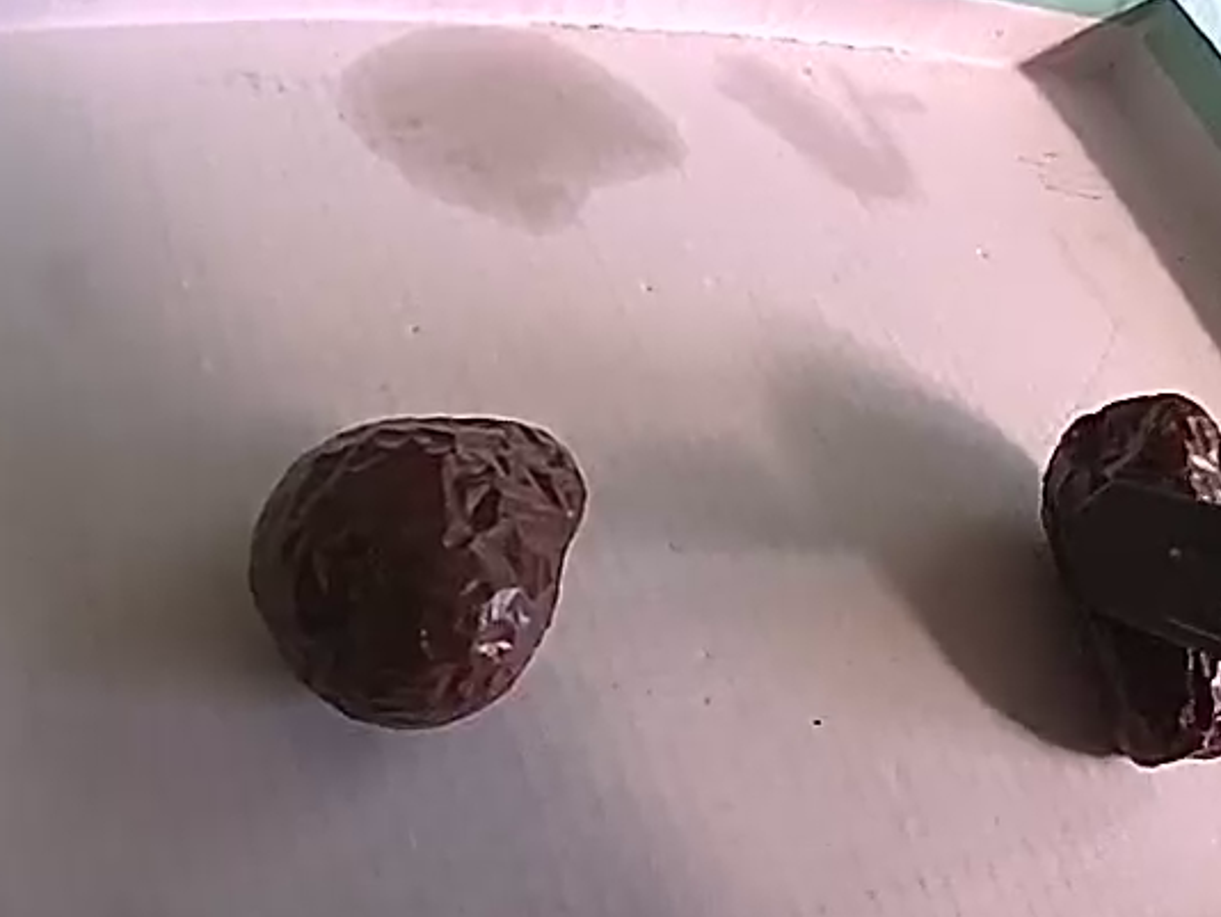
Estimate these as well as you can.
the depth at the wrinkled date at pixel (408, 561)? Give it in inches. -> 5.8
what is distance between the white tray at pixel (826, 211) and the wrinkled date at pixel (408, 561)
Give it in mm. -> 136
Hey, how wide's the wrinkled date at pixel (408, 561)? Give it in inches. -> 1.3
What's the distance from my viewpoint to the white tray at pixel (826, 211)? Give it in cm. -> 24.0
